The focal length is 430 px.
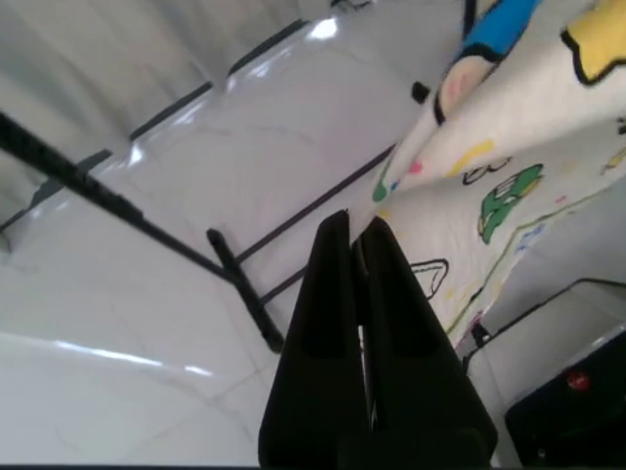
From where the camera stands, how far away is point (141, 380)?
111.8cm

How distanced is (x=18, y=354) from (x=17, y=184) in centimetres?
54.6

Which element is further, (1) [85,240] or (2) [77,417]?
(1) [85,240]

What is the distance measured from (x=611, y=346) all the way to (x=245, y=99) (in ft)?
3.869

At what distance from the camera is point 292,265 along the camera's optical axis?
1.129 meters

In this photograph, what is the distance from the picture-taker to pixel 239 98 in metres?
1.396

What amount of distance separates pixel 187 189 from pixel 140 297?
35.0 cm

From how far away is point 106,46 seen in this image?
1.217 meters

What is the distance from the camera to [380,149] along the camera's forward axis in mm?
1190

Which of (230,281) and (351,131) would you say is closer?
(230,281)

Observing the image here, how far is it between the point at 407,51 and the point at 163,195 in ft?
2.868

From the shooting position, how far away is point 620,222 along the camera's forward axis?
964mm

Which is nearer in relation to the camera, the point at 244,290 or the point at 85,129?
the point at 244,290

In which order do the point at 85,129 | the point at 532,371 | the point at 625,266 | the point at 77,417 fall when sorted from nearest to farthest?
1. the point at 532,371
2. the point at 625,266
3. the point at 77,417
4. the point at 85,129

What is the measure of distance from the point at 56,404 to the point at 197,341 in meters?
0.443

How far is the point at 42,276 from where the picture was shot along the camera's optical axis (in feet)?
4.377

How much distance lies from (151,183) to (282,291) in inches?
23.45

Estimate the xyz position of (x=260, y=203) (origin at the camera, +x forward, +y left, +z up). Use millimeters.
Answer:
(1229, 152, 92)

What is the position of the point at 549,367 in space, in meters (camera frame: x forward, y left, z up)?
(0.672, -0.379, -0.212)

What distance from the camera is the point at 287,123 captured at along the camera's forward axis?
1.310 metres

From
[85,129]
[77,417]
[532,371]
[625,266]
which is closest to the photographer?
[532,371]

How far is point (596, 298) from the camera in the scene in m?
0.690

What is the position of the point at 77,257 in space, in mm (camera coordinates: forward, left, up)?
(1327, 740, -72)
